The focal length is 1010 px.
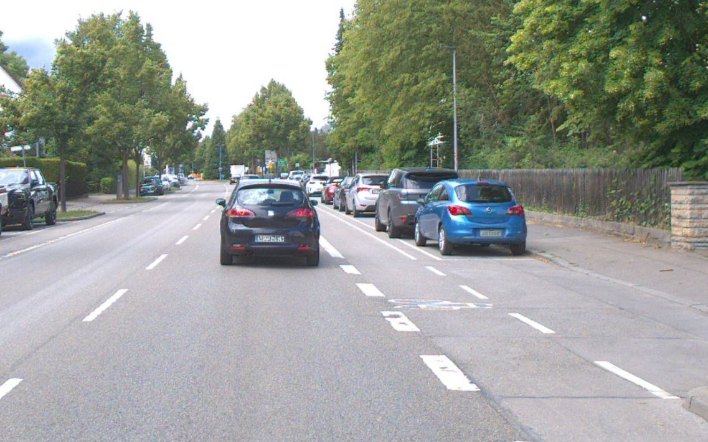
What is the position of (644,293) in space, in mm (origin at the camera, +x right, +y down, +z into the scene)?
(3944, 934, 14075)

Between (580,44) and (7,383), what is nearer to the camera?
(7,383)

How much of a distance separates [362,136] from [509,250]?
5304 cm

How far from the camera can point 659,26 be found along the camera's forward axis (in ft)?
63.8

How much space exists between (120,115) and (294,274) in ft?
148

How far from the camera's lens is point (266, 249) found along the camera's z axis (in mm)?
16216

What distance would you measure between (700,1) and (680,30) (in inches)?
54.9

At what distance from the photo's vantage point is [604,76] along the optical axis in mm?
20921

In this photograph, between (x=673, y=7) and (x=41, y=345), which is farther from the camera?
(x=673, y=7)

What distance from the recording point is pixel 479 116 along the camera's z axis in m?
39.2

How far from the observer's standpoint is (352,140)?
76.0m

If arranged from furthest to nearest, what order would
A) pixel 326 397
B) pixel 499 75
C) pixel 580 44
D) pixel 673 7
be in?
pixel 499 75 → pixel 580 44 → pixel 673 7 → pixel 326 397

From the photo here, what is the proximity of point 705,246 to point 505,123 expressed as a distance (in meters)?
20.3

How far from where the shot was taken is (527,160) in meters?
33.8

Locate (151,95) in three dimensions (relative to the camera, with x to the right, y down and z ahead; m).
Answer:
(-12.28, -7.25, 60.13)

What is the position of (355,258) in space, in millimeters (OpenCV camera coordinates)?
(18, 661, 19055)

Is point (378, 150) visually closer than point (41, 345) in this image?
No

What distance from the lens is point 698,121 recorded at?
20722 millimetres

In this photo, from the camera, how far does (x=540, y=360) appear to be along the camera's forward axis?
28.8 feet

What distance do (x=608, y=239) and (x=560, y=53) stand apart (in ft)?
12.8

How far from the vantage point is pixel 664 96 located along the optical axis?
1988 cm

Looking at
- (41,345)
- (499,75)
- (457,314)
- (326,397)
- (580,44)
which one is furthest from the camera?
(499,75)

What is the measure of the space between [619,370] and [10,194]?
2307cm
